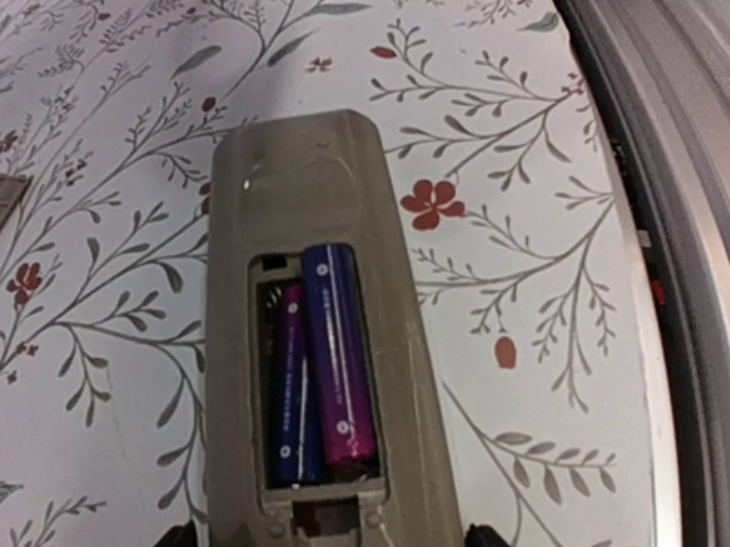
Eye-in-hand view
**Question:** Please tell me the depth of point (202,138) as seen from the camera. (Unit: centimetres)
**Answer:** About 16.6 cm.

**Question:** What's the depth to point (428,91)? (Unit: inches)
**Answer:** About 6.8 in.

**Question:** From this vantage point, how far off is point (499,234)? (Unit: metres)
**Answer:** About 0.138 m.

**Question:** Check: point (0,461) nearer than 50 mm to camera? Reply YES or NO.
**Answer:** NO.

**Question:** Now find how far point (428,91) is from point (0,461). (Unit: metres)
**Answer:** About 0.181 m.

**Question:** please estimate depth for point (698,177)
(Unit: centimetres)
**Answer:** About 14.7 cm.

